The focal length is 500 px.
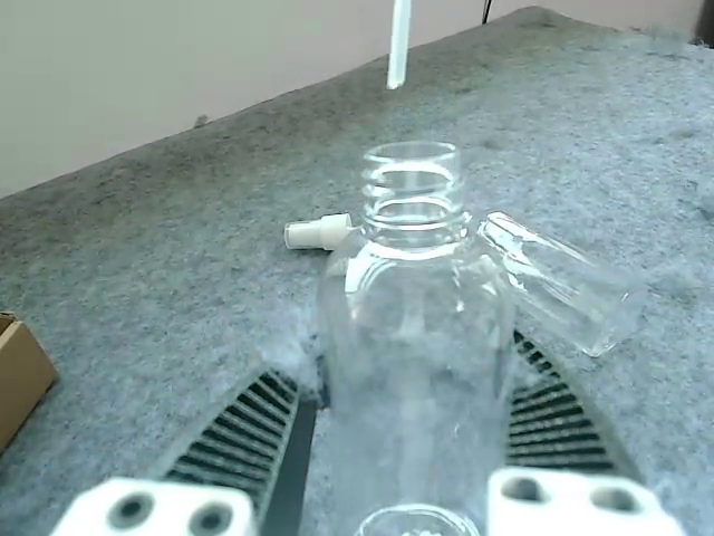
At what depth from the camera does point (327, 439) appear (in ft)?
0.72

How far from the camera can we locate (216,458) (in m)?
0.10

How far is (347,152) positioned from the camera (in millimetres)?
419

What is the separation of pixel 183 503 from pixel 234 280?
0.781ft

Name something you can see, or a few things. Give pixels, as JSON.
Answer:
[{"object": "uncapped clear bottle", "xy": [415, 336]}]

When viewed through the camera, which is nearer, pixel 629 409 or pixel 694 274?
pixel 629 409

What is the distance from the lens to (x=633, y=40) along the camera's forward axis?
56.3 cm

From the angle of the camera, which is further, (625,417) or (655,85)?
(655,85)

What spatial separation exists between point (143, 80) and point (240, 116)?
0.09m

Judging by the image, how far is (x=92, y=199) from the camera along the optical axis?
0.39 m

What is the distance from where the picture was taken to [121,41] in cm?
40.6

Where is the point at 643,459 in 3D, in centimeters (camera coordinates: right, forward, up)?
(11.8, 20.7, -7.9)

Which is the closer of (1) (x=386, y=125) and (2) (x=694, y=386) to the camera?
(2) (x=694, y=386)

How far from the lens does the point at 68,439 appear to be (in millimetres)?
236

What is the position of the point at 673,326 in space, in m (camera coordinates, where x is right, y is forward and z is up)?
(0.162, 0.258, -0.031)

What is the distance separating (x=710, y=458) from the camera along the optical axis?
0.21 m

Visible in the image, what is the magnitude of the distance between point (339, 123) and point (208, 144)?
0.391 ft

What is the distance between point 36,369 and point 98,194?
189mm
